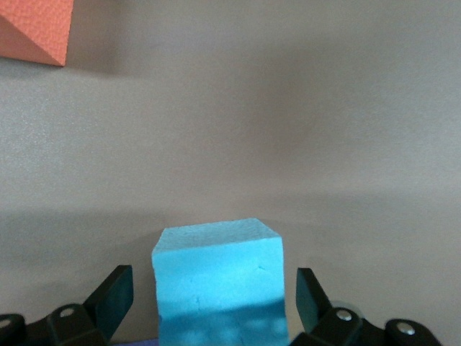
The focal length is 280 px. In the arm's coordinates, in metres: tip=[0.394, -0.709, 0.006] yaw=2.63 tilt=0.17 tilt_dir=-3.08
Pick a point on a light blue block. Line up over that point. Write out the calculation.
Light blue block: pixel (218, 277)
Where the gripper would land: (215, 281)
Error right in the image ≈ -0.001 m
Error up in the image ≈ 0.019 m
Image right, in the arm's axes = (cos(yaw), sin(yaw)) = (cos(2.63), sin(2.63)) = (-0.872, 0.490)
Image up, in the arm's axes = (-sin(yaw), cos(yaw)) = (-0.490, -0.872)
Move = error right · image right + error up · image up = -0.001 · (-0.872, 0.490) + 0.019 · (-0.490, -0.872) = (-0.008, -0.017) m
Goal = tip + move = (0.394, -0.709) + (-0.008, -0.017) = (0.386, -0.726) m
Length of the move = √((-0.008)² + (-0.017)²) = 0.019 m
Lined up before the move (within 0.02 m)? 0.019 < 0.02, so yes
